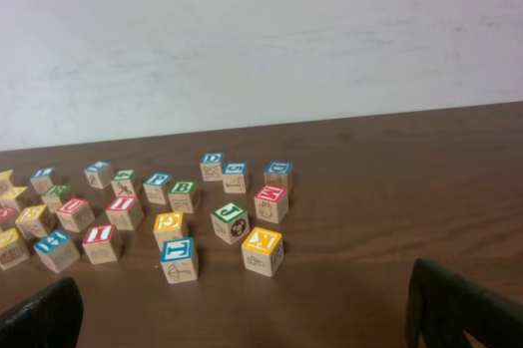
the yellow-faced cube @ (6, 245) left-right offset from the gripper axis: 25.9 centimetres left
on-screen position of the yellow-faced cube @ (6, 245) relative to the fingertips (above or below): above
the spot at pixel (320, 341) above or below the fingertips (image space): below
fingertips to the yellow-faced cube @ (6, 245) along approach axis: 22.3 centimetres
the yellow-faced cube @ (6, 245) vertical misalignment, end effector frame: 14.8 centimetres down
